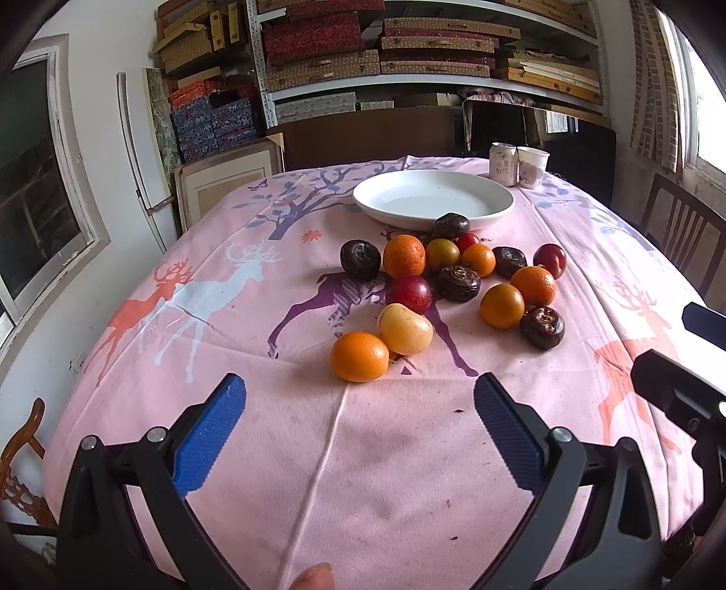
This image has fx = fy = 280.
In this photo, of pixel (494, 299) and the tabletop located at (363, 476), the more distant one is pixel (494, 299).
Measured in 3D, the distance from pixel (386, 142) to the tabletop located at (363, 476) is 1.322 m.
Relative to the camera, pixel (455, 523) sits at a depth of 0.105 m.
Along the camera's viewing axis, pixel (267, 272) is 0.329 m out.
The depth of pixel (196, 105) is 1.071 m.
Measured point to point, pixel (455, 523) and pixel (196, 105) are 1.803 m apart.
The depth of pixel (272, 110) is 1.096 m.
